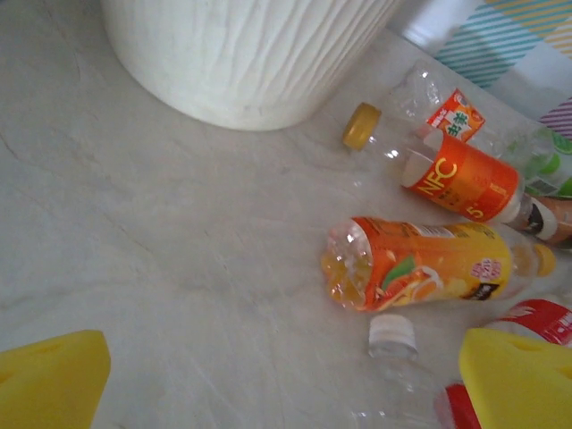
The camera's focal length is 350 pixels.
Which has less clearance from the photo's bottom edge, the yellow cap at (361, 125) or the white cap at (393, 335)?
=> The white cap.
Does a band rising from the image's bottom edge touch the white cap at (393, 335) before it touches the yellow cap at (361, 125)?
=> Yes.
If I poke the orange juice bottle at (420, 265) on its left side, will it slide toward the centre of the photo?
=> No.
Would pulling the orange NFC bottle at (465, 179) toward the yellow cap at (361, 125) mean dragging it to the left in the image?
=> Yes.
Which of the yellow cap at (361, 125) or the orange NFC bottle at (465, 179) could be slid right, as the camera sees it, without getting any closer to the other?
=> The orange NFC bottle.
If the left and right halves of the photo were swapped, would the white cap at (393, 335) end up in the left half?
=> Yes.
